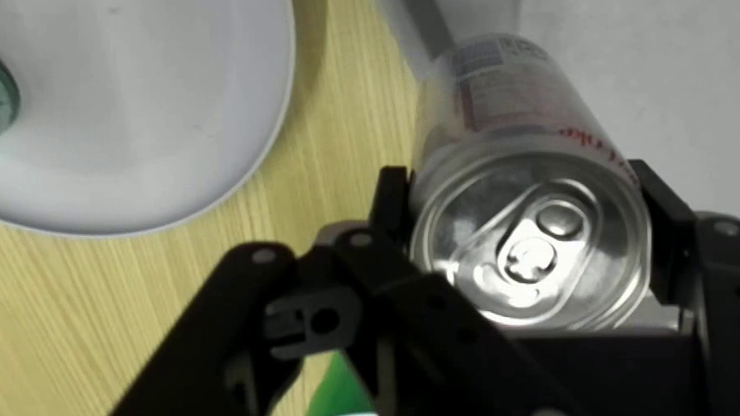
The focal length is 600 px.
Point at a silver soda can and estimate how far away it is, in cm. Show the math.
Location: (529, 209)
Edge pixels: (412, 182), (637, 182)
Size in pixels = 637 − 412 = 225 px
True size ≈ 5.1 cm
Depth = focal length × true size / size in pixels = 600 × 5.1 / 225 = 13.6 cm
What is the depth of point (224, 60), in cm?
28.9
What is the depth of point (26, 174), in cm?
33.2
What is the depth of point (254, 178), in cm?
32.9
